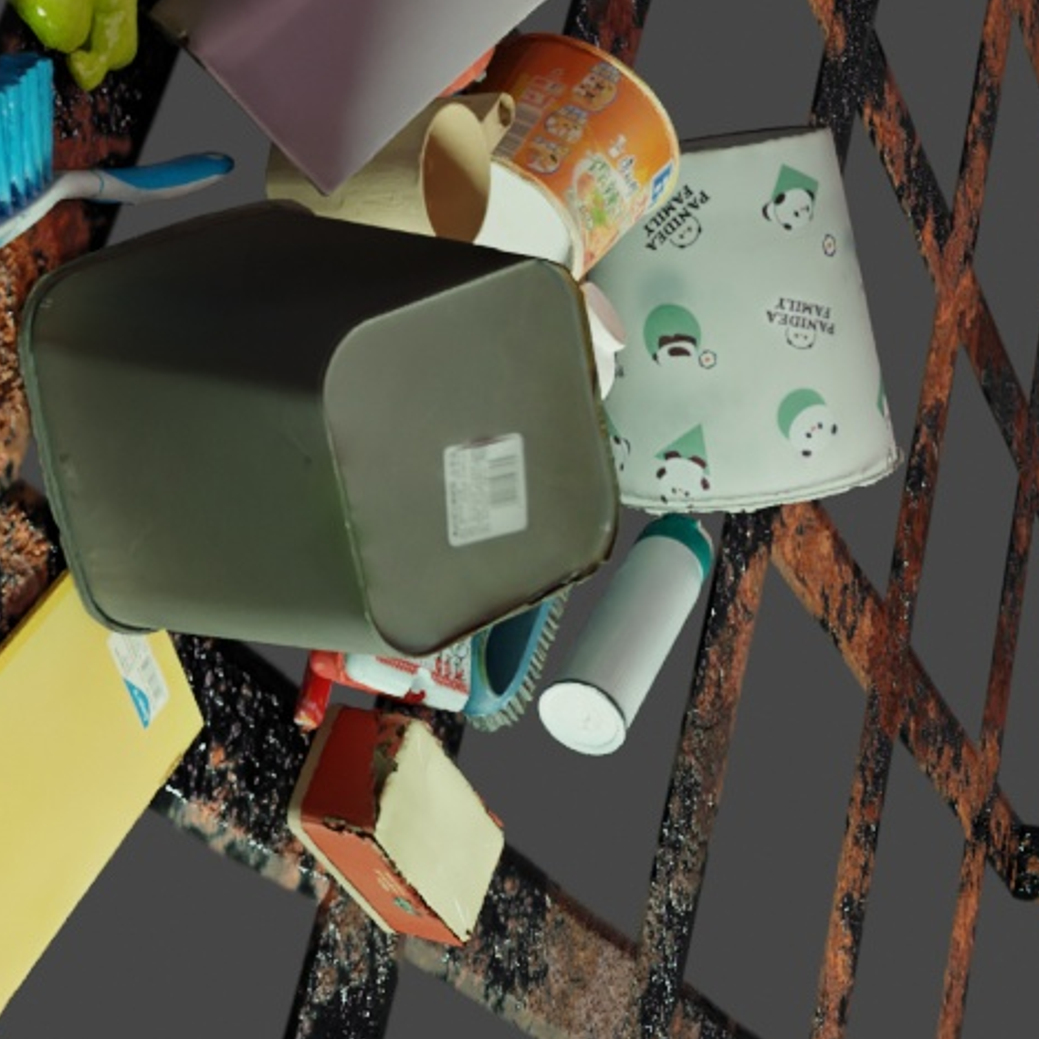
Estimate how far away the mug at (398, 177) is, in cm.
116.5
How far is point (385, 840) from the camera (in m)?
1.195
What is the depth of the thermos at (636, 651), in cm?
153.8
